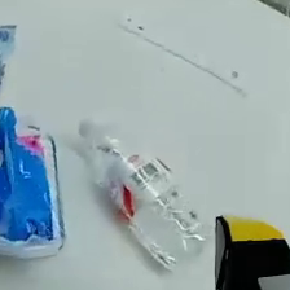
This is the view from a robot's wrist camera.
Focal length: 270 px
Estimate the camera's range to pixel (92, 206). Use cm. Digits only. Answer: 25.7
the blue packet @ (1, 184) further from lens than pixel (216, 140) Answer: no
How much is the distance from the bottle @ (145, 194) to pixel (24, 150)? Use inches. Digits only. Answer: 4.9
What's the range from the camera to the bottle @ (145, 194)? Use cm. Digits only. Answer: 22.6
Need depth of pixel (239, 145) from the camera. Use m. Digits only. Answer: 0.358
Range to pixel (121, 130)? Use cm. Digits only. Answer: 32.2
